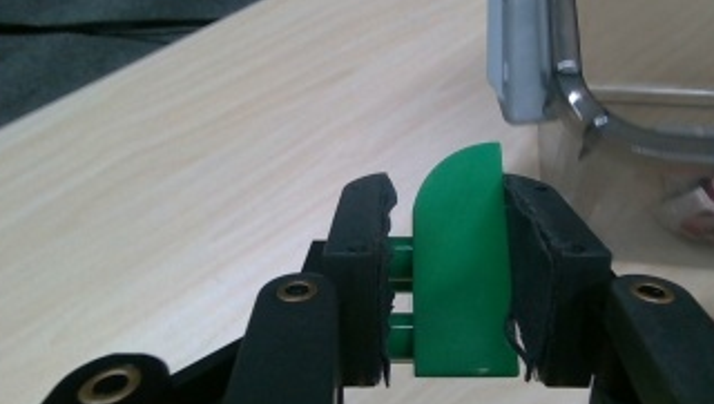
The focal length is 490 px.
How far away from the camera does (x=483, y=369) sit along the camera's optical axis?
0.09 m

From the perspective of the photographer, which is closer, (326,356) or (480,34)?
(326,356)

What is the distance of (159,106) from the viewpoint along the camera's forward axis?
365mm

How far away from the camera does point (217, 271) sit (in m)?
0.29

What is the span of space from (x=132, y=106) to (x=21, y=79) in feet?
4.19

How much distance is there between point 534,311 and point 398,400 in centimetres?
18.0

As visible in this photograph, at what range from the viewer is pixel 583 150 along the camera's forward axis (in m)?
0.16

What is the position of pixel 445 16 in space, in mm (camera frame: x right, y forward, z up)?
(69, 369, 144)

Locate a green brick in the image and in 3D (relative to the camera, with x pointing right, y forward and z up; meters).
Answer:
(465, 260), at (0.022, 0.096, -0.012)

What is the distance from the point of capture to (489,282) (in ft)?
0.31

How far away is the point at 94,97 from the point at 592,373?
396 millimetres

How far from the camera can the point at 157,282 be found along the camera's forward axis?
294 millimetres

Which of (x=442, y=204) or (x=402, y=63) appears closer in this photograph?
(x=442, y=204)

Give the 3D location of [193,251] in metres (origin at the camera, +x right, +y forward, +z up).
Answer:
(-0.097, 0.301, -0.029)

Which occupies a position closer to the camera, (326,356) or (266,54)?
(326,356)

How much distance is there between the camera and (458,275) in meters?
0.10

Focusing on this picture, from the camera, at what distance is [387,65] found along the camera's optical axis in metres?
0.35

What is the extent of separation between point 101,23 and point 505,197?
1633 mm
